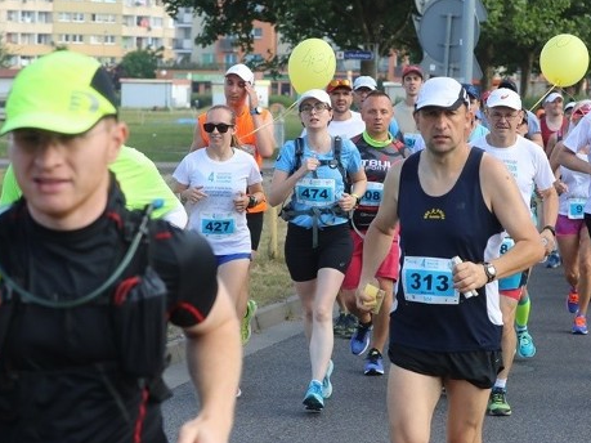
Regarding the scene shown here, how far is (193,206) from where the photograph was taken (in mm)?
10161

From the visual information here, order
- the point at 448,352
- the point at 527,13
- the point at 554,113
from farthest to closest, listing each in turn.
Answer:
the point at 527,13 → the point at 554,113 → the point at 448,352

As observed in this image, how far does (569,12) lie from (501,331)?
4897 centimetres

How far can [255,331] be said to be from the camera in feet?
44.3

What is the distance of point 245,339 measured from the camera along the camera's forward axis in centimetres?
1144

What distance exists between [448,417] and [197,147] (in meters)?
5.22

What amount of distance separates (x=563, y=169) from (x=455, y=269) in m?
8.26

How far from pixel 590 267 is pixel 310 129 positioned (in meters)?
3.86

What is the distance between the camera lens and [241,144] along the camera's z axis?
460 inches

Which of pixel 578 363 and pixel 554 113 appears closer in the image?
pixel 578 363

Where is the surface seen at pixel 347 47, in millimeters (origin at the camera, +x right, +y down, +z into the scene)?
(1061, -3594, 35095)

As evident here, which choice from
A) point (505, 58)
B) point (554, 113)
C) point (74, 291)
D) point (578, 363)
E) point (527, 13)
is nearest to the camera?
point (74, 291)

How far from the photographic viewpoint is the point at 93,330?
128 inches

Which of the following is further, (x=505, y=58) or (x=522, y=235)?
(x=505, y=58)

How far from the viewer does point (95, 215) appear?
3.25 metres

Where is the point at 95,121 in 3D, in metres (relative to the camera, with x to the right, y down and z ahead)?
(-0.37, -0.19, 3.18)

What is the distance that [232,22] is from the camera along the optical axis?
33.7m

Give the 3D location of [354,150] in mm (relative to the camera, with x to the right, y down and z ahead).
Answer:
(362, -437, 10410)

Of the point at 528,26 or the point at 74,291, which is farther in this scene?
the point at 528,26

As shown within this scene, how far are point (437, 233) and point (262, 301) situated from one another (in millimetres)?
8262

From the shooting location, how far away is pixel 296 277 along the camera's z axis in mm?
10341

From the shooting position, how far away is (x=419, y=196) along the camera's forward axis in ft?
20.7

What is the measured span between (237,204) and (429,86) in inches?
142
